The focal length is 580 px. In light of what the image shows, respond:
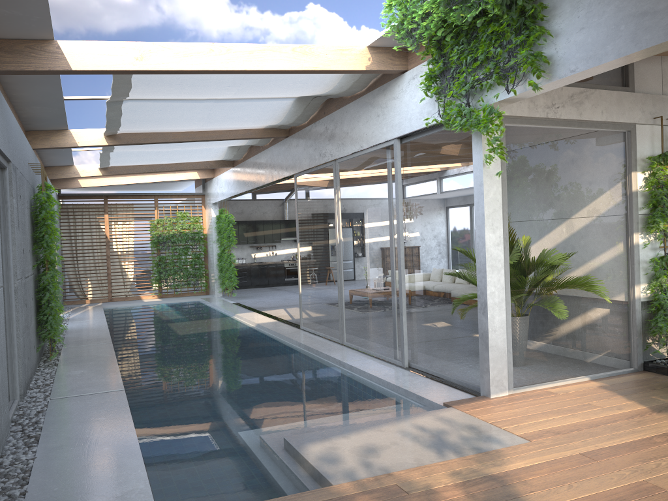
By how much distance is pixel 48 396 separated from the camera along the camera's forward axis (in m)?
6.16

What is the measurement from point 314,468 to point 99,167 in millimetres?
10405

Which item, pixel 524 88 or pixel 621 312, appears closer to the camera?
pixel 524 88

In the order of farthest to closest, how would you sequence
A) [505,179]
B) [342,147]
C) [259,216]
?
[259,216] → [342,147] → [505,179]

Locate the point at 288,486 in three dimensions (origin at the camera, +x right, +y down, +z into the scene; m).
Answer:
(-0.30, 1.57, 3.86)

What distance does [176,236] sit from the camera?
56.5 feet

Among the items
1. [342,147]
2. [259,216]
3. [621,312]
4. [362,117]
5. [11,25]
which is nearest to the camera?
[11,25]

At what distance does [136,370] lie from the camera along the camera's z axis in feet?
25.0

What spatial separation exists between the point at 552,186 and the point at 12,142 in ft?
18.5

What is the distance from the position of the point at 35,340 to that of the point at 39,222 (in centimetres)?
157

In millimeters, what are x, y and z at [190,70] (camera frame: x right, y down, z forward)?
(-1384, -1744, 5593)

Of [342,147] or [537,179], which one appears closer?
[537,179]

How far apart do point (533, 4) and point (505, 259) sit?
2234 millimetres

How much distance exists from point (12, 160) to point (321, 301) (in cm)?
483

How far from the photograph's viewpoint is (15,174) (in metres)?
6.30

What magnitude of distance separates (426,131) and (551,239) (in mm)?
1768

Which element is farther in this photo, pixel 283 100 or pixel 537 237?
pixel 283 100

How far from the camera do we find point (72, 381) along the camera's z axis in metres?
6.82

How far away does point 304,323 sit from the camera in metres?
10.1

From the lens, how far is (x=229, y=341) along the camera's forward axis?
959cm

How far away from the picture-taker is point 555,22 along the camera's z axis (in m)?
4.47

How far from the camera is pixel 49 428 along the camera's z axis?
506cm

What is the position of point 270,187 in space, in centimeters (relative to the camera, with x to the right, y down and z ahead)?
(-203, -201, 1844)
